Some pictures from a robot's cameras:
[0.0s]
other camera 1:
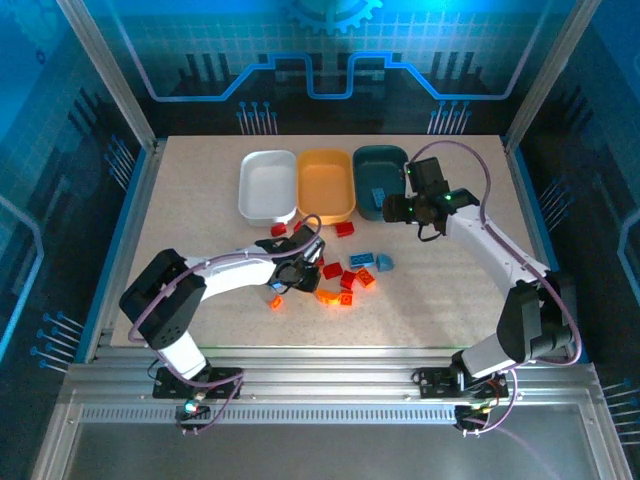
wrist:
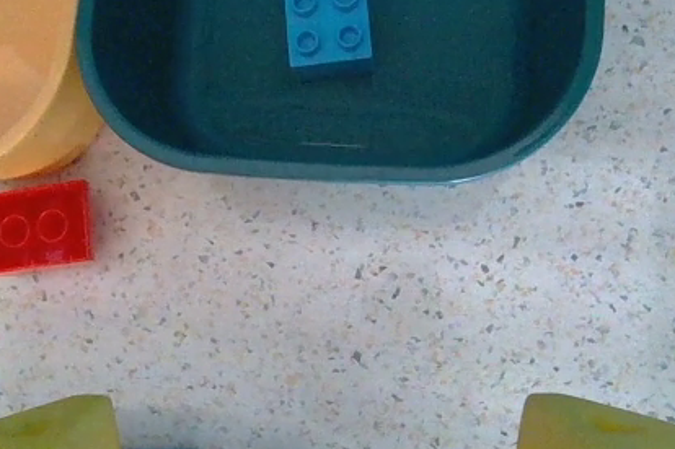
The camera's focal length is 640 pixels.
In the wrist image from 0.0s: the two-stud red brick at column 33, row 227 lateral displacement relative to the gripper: Left 4.3 inches.
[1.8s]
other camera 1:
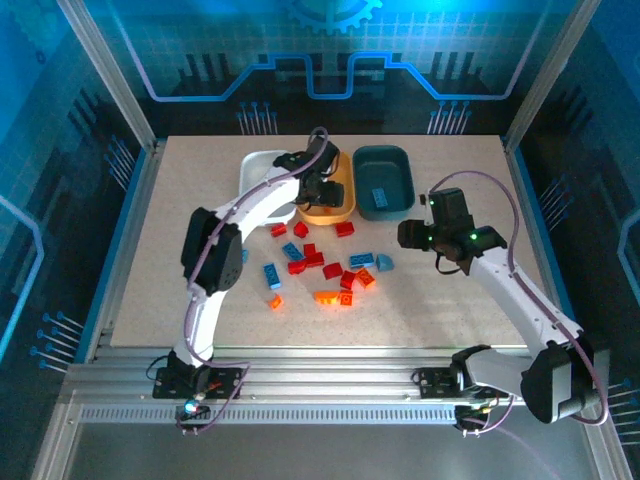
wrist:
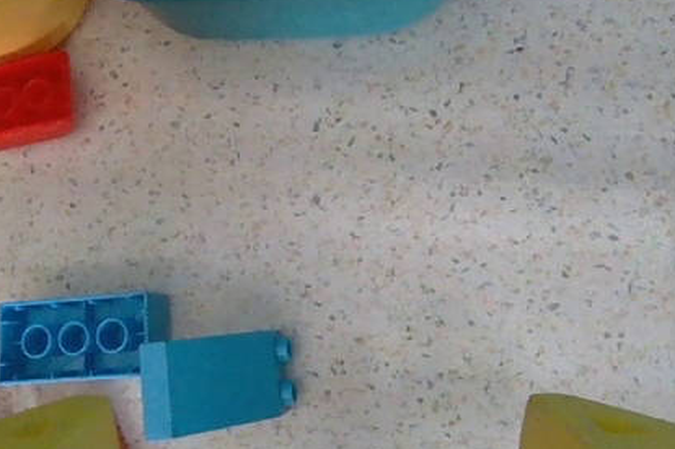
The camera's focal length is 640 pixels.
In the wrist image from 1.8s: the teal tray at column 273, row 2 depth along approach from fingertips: 6.1 inches.
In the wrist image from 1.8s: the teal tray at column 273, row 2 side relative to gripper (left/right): Left.
